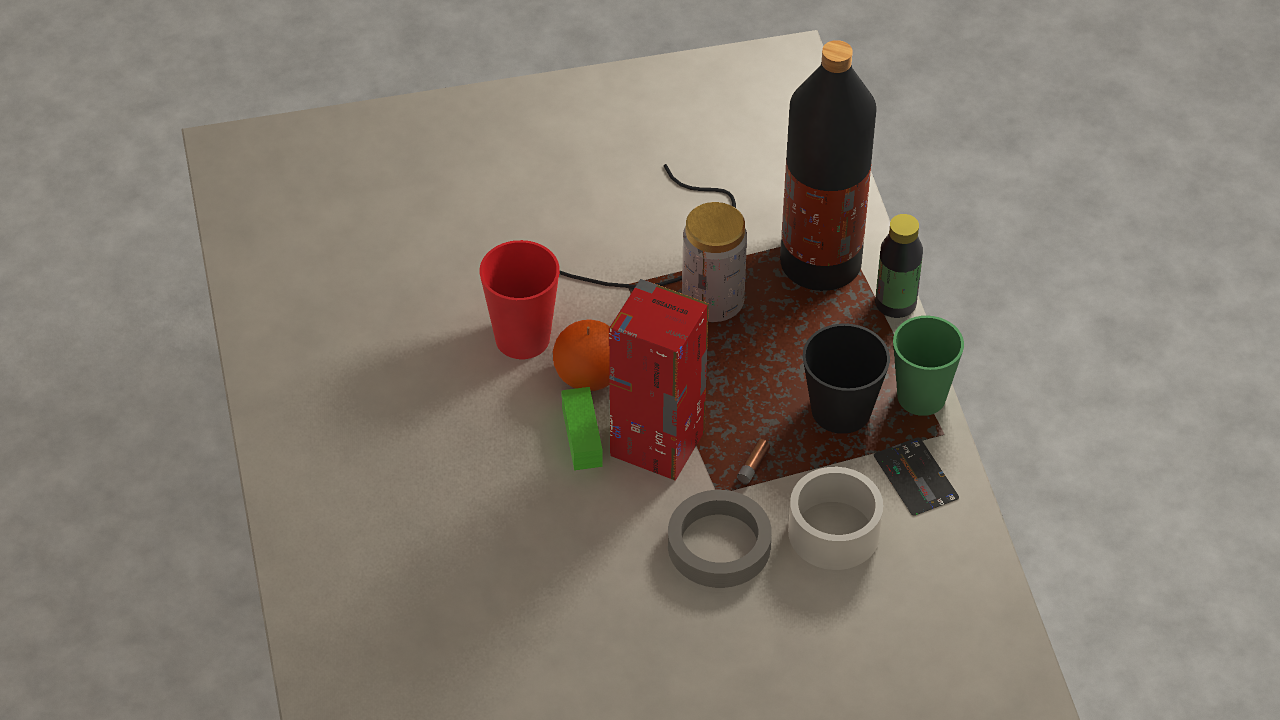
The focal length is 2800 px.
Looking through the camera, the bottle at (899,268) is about 290 centimetres away.
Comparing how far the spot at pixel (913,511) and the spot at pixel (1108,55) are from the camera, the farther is the spot at pixel (1108,55).
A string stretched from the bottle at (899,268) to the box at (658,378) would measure 33 centimetres.
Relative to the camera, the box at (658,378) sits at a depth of 271 centimetres.
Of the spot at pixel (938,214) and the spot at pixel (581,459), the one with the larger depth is the spot at pixel (938,214).
